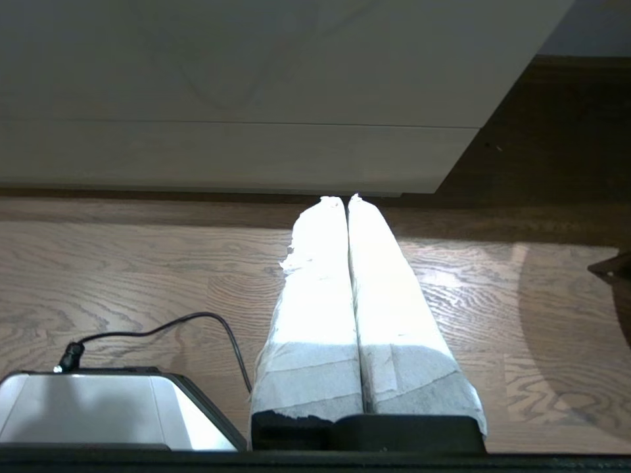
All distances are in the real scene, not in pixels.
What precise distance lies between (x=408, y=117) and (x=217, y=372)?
0.59 meters

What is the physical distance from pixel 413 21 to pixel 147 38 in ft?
0.89

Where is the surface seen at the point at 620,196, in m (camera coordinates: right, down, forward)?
(0.663, -0.088, 0.921)

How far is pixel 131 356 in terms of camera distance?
2.747 feet

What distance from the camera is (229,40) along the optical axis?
444 millimetres

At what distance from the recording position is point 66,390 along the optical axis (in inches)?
22.99

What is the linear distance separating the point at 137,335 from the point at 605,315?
3.109ft

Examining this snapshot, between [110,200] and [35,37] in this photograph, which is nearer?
[35,37]

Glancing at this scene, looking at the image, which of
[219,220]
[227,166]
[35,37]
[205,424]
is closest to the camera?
[35,37]

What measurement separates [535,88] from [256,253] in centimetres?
75.5

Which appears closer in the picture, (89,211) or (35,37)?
(35,37)

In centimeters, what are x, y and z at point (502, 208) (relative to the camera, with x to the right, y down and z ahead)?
(40.1, -5.9, 91.1)

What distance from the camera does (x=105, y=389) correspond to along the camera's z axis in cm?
58.3

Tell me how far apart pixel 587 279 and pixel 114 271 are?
38.72 inches

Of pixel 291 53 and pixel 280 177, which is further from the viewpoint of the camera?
pixel 280 177

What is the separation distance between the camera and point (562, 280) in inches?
34.30

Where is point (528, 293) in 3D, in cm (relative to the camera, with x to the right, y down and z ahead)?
(43.2, 11.7, 86.3)

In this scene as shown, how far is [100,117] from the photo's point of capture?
1.932 ft

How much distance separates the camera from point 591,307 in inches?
33.89

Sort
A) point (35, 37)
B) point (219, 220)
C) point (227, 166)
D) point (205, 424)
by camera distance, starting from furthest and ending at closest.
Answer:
point (219, 220), point (227, 166), point (205, 424), point (35, 37)

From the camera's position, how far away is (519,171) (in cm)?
93.6

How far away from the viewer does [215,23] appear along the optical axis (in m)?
0.42

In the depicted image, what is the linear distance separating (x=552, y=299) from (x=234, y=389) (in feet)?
2.17
